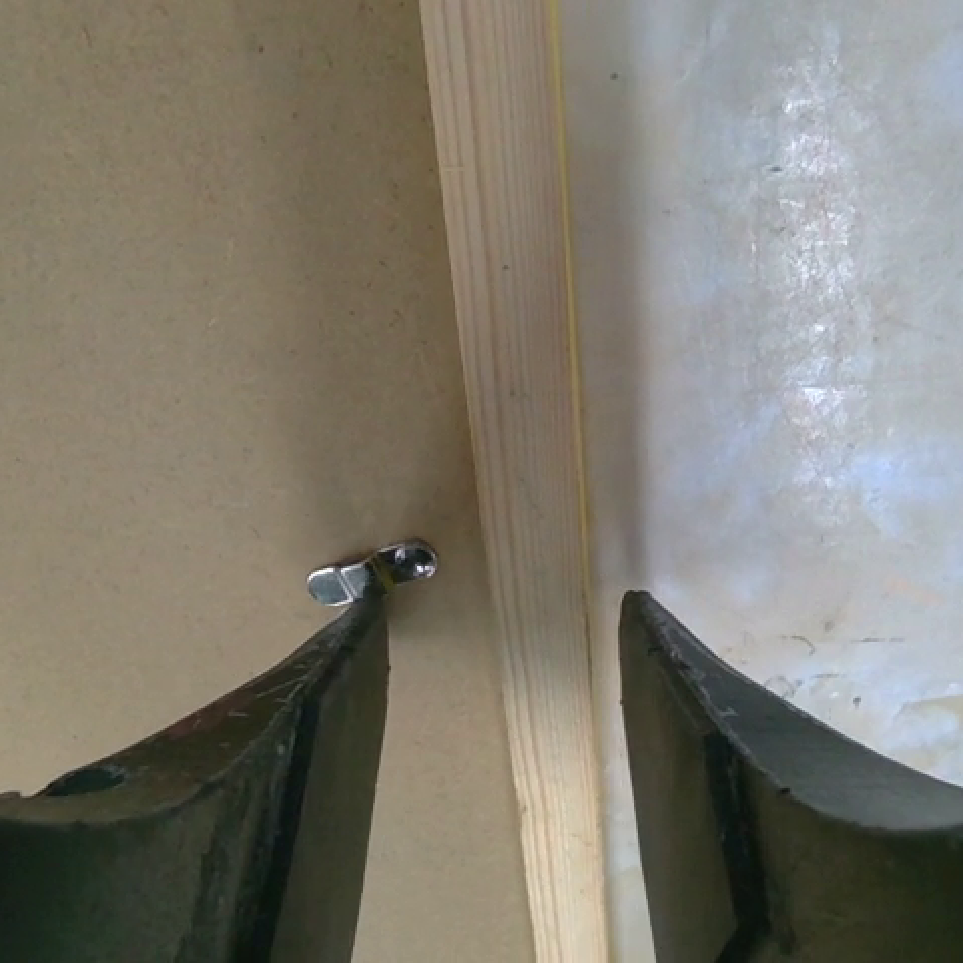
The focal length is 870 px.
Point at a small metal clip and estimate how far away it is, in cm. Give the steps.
Position in the image: (404, 562)
Edge pixels: (311, 593), (435, 552)
Apparent size = sqrt((435 - 311)^2 + (593 - 552)^2) = 131 px
Actual size ≈ 2.4 cm
Distance from the camera = focal length * actual size / apparent size = 870 * 2.4 / 131 = 15.9 cm
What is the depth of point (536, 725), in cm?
17.0
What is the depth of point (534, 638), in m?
0.160
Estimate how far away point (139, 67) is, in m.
0.118
